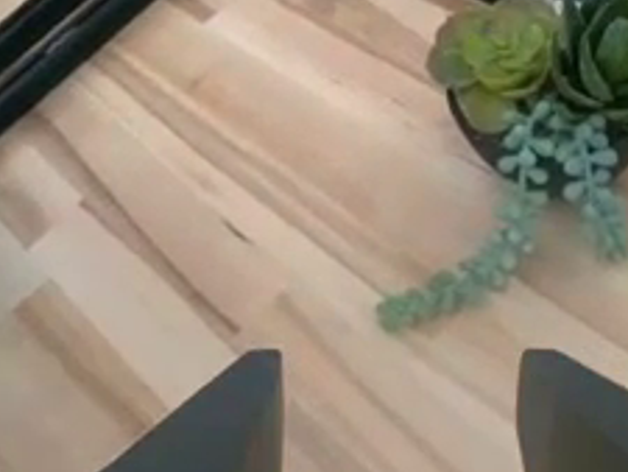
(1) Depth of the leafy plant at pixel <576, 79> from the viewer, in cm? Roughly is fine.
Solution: Approximately 38cm.
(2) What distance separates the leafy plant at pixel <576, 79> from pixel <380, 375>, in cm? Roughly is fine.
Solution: Approximately 16cm.
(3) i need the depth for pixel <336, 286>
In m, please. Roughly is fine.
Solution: Approximately 0.47m.
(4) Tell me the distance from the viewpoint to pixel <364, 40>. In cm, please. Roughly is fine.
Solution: Approximately 55cm.
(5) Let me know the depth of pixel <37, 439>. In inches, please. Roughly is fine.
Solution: Approximately 19in.
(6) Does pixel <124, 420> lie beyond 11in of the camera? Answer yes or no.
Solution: Yes.
